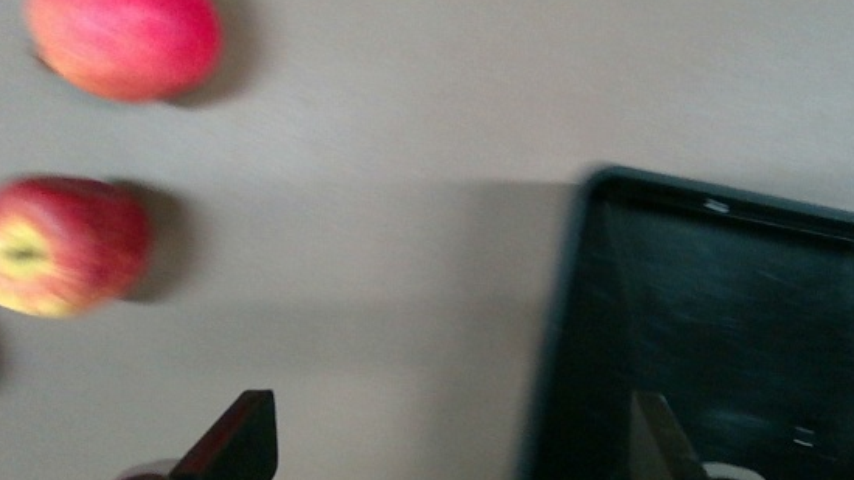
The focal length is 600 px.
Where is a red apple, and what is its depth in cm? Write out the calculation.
Pixel: (70, 238)
Opposite edges: (69, 177), (69, 316)
Size in pixels = 316 - 177 = 139 px
Real size ≈ 6.7 cm
Depth = focal length × real size / size in pixels = 600 × 6.7 / 139 = 28.9 cm
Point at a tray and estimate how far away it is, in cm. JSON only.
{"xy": [719, 299], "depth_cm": 32.3}
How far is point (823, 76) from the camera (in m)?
0.31
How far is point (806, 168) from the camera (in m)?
0.32
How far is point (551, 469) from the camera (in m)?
0.33
